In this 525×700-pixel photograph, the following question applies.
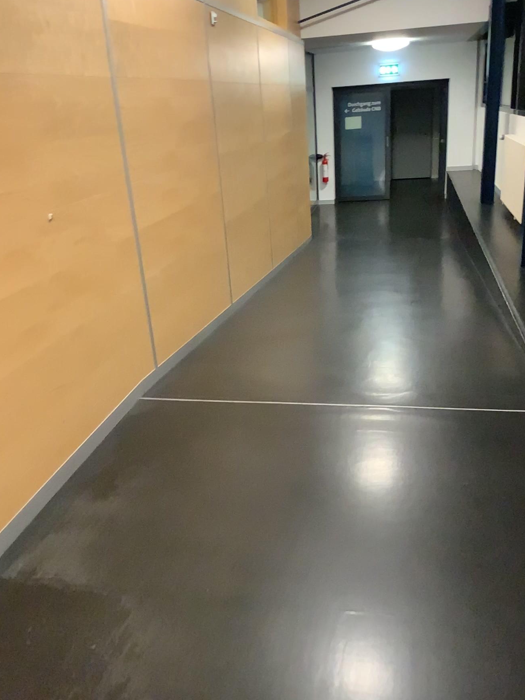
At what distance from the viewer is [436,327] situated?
13.7 feet

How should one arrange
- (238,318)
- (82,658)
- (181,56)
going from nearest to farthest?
1. (82,658)
2. (181,56)
3. (238,318)

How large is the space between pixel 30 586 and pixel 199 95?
11.4 feet

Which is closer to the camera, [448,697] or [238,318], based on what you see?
[448,697]

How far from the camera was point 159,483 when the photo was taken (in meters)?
2.57

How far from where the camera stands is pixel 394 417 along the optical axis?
2.95 metres

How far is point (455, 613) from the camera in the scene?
5.97ft

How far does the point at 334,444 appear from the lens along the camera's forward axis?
2765 mm

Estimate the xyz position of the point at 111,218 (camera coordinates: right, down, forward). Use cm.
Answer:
(-72, -63, 306)

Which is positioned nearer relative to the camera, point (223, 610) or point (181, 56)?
point (223, 610)

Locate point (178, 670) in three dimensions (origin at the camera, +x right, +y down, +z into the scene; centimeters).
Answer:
(-22, 85, 171)

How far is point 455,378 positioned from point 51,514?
207cm

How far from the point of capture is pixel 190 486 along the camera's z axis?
254cm

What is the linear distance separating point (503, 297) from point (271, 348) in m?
1.66

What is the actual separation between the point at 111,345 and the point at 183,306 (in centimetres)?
110

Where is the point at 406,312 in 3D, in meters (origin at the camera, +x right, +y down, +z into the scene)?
(1.03, -0.27, 4.54)

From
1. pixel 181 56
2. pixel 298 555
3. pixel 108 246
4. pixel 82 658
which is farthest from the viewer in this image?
pixel 181 56

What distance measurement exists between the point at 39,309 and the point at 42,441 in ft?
1.70

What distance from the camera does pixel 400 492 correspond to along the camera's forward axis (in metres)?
2.39

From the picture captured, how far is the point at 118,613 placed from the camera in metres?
1.92

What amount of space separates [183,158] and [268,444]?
7.12 feet

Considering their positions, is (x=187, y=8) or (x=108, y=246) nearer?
(x=108, y=246)

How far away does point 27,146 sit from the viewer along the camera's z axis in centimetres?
235
